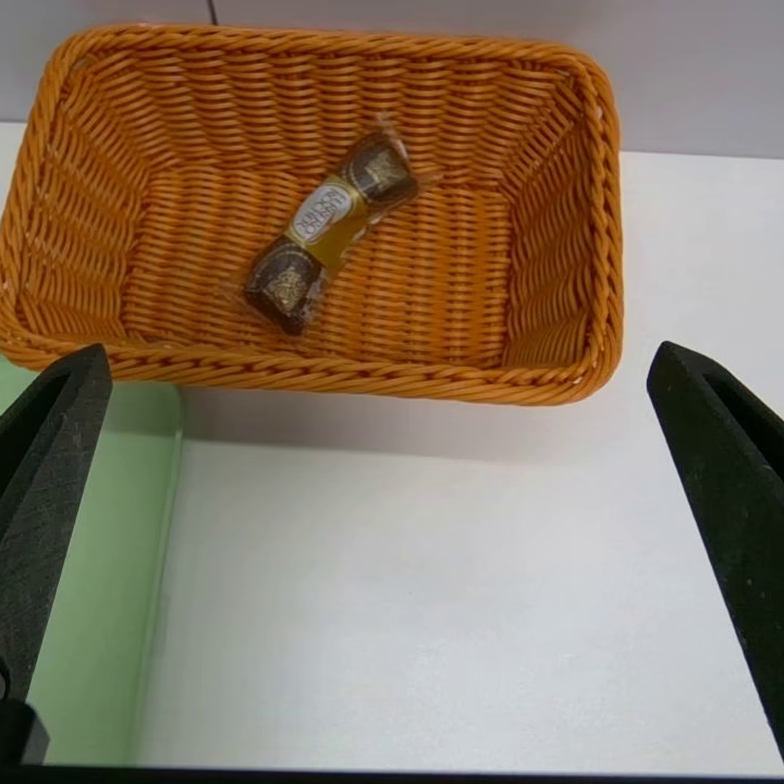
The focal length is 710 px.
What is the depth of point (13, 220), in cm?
34.4
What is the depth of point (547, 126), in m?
0.379
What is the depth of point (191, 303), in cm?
41.2
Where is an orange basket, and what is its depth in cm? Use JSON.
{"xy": [196, 121], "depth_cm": 41.3}
